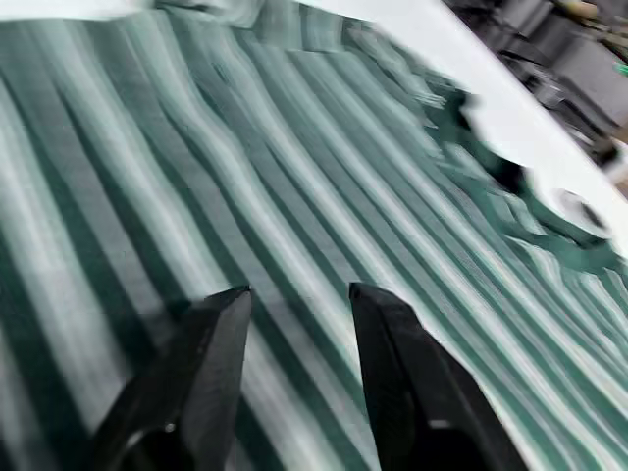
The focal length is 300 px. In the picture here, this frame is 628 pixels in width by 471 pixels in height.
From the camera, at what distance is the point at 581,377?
0.185 metres

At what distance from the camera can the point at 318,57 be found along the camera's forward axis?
0.248 metres

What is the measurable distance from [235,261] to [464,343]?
0.424 ft

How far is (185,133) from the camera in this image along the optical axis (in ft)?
0.482

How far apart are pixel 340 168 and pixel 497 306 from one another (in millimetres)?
132

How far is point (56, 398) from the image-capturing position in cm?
8.3

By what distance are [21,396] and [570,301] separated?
1.021 feet

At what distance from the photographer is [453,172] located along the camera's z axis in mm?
247

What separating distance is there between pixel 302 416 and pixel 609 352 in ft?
0.788

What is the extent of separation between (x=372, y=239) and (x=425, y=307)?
0.154ft

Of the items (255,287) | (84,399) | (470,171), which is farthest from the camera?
(470,171)

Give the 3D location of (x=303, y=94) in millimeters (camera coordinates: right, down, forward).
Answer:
(-6, -116, 214)

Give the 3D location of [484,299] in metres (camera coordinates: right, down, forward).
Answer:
(0.107, 0.027, 0.186)

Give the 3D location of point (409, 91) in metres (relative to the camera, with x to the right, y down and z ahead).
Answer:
(0.092, -0.154, 0.281)

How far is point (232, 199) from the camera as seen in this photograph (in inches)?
5.50

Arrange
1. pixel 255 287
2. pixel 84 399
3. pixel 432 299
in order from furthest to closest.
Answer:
pixel 432 299 > pixel 255 287 > pixel 84 399

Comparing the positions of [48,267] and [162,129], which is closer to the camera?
[48,267]

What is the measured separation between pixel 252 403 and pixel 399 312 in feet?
0.202

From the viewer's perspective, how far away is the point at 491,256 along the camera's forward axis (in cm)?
21.3

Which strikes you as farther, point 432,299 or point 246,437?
point 432,299

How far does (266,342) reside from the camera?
0.113 m

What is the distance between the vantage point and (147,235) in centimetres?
11.4

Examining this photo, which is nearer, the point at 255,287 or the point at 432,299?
the point at 255,287
